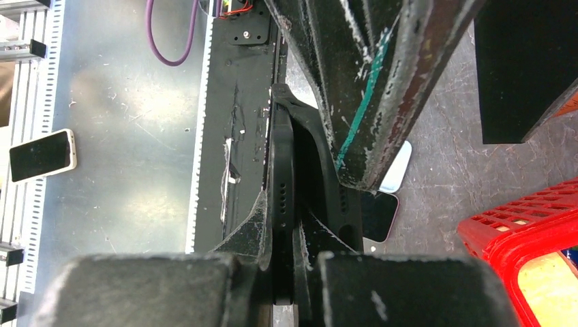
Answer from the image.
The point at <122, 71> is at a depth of 54.9 cm.
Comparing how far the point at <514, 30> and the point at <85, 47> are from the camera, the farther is the point at <85, 47>.
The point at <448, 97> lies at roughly 39.7 cm from the camera.
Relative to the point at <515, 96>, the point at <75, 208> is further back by 46.5 cm.
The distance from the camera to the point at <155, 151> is 51.9 cm.
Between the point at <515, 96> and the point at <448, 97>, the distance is 33.8 cm.
